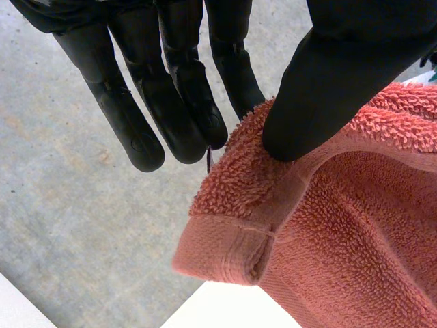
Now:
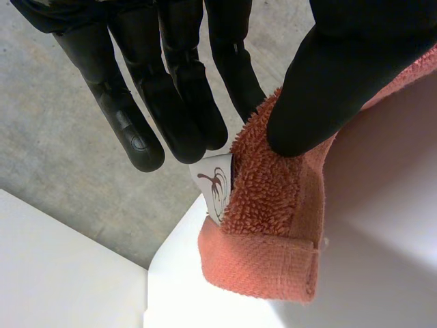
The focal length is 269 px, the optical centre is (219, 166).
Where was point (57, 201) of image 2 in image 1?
[47, 292]
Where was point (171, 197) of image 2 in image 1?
[155, 303]
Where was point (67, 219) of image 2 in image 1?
[50, 312]
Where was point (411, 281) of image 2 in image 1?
out of view
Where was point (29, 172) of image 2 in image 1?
[32, 260]
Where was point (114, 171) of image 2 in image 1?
[109, 269]
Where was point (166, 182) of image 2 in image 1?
[154, 287]
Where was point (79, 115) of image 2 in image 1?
[93, 215]
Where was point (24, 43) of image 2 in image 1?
[68, 152]
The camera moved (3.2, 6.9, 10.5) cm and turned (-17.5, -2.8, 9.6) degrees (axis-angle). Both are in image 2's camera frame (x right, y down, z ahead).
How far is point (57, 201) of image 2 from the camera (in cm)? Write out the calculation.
In image 1: (47, 292)
Lens distortion: small
With the camera's turn undone = (47, 292) rotated by (17.5, 2.8, -9.6) degrees = (94, 222)
Shift in x = 94 - 57 = 37 px
Pixels from centre = 94 - 219 = -125 px
Depth = (focal length * move right - pixels from centre * move ahead) / shift = (269 * 3.2 - (-125) * 10.5) / 37 = (860.8 - (-1312.5)) / 37 = 2173.3 / 37 = 58.7 cm
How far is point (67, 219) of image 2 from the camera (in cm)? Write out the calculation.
In image 1: (50, 312)
Lens distortion: small
With the camera's turn undone = (50, 312) rotated by (17.5, 2.8, -9.6) degrees = (102, 237)
Shift in x = 102 - 67 = 35 px
Pixels from centre = 102 - 219 = -117 px
Depth = (focal length * move right - pixels from centre * move ahead) / shift = (269 * 3.2 - (-117) * 10.5) / 35 = (860.8 - (-1228.5)) / 35 = 2089.3 / 35 = 59.7 cm
